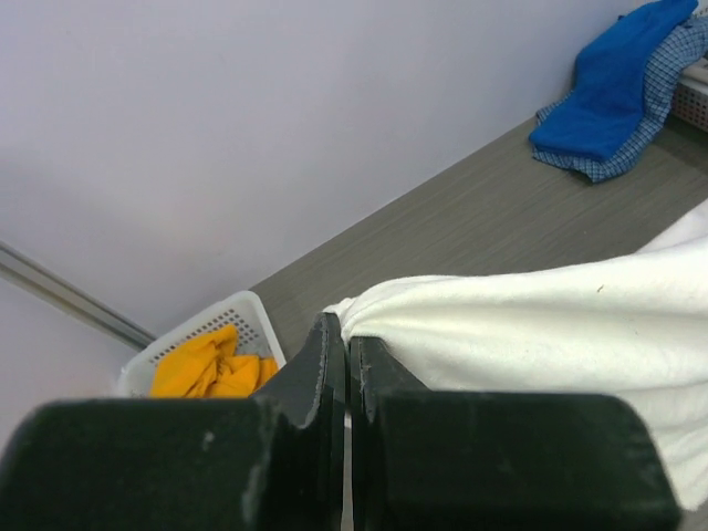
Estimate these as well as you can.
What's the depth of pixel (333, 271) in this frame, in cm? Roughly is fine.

78 cm

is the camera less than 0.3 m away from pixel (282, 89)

No

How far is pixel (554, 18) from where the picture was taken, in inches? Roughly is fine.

27 in

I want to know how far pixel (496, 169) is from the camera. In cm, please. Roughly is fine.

79 cm

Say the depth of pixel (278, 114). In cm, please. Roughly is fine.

61 cm

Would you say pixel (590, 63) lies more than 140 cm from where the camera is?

No

